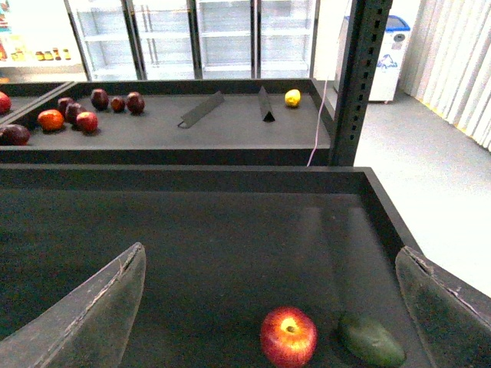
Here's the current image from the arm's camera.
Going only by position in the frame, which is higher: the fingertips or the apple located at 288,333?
the fingertips
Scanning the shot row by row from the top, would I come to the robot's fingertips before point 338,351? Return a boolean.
true
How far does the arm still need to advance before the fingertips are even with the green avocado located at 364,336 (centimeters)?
19.5cm
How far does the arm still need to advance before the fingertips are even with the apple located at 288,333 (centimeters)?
19.2cm
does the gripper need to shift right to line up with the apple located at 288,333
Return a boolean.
true
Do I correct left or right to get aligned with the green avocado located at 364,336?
right
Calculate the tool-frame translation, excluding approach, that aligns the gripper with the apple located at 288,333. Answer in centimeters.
right: 5.2cm, then down: 32.2cm
